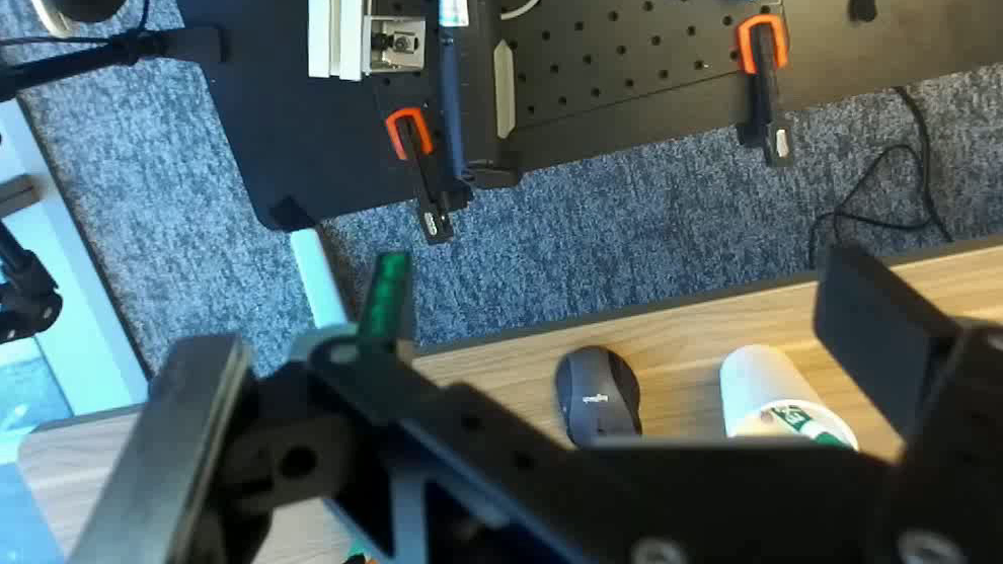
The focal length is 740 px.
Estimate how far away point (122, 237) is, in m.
1.55
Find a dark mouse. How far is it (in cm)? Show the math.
Position in the image: (595, 375)
Endpoints: (558, 402), (637, 384)
Size in pixels = sqrt((637 - 558)^2 + (402 - 384)^2) = 81 px
True size ≈ 6.8 cm
Depth = focal length * true size / size in pixels = 740 * 6.8 / 81 = 62.1 cm
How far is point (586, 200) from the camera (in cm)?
139.4
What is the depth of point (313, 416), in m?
0.11
